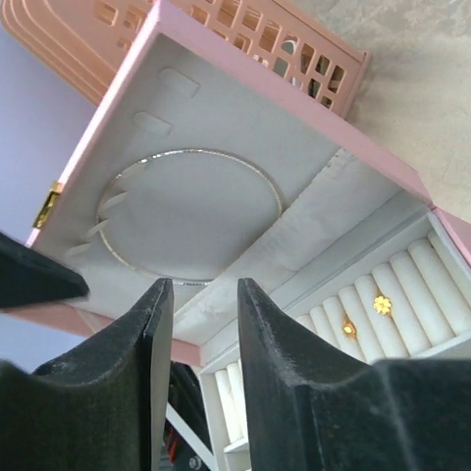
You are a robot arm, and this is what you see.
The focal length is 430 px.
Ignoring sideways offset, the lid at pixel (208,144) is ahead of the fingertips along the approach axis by 3.7 in.
